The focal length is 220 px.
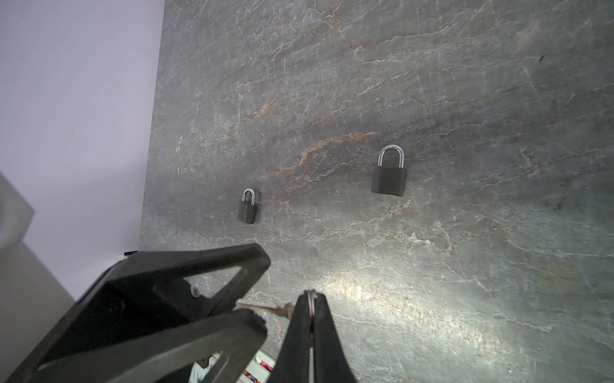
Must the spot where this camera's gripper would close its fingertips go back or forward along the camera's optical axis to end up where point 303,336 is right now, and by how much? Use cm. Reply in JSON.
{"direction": "back", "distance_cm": 2.5}

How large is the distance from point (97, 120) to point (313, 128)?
575 millimetres

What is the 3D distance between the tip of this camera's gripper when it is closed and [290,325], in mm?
21

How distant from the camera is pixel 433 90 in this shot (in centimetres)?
21.9

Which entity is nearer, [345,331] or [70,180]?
[345,331]

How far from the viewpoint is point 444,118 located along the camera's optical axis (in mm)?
213

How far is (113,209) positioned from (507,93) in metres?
0.786

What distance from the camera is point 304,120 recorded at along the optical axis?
303 mm

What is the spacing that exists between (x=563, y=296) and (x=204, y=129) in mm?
525

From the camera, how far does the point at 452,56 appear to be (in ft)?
0.696

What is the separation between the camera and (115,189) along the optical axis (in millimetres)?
555

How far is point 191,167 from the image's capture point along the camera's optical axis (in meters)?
0.452

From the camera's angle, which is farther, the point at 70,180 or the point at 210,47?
the point at 70,180

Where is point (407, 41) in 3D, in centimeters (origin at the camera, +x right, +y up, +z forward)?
(10.6, 14.7, 23.6)

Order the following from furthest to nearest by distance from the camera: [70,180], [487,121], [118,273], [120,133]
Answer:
[120,133] → [70,180] → [487,121] → [118,273]

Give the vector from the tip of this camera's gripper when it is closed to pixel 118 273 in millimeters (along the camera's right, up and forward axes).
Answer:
(-103, 5, 22)

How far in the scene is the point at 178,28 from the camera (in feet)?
1.710

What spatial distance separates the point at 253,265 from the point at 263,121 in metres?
0.267

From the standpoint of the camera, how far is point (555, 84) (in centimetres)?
17.3

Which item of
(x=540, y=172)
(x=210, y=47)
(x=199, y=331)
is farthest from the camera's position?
(x=210, y=47)

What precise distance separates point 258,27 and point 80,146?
499 mm

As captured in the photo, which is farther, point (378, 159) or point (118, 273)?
point (378, 159)

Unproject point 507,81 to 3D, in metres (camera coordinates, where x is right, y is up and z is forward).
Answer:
(0.173, 0.084, 0.189)

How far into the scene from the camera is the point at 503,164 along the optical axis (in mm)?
187

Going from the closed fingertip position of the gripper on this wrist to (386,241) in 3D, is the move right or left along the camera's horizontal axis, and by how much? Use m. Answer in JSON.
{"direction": "right", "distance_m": 0.084}

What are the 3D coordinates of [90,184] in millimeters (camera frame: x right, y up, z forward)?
(-532, 0, 518)

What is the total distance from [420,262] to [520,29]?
0.705 ft
